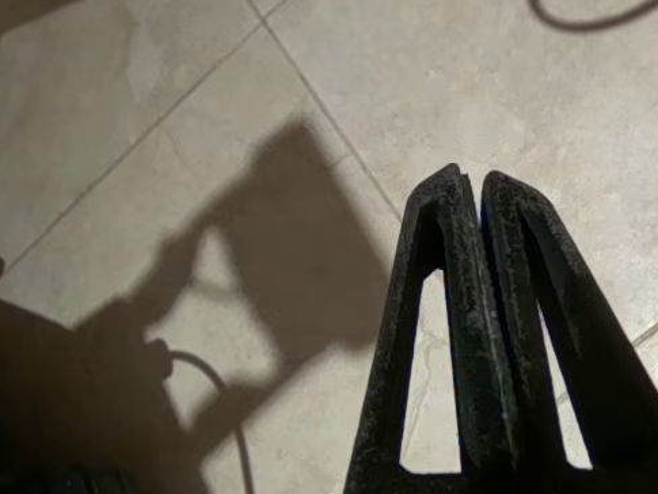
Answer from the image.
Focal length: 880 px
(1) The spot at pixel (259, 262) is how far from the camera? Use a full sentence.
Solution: The distance from the camera to the spot at pixel (259, 262) is 53.7 centimetres.
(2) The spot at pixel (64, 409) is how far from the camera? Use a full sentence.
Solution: The distance from the camera to the spot at pixel (64, 409) is 58.9 centimetres.
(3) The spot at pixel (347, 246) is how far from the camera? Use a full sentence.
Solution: The distance from the camera to the spot at pixel (347, 246) is 50.8 centimetres.
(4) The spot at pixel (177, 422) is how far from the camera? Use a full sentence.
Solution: The distance from the camera to the spot at pixel (177, 422) is 54.5 centimetres.
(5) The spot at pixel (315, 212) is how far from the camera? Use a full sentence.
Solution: The distance from the camera to the spot at pixel (315, 212) is 52.3 centimetres.
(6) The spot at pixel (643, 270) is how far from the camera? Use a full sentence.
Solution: The distance from the camera to the spot at pixel (643, 270) is 41.9 centimetres.
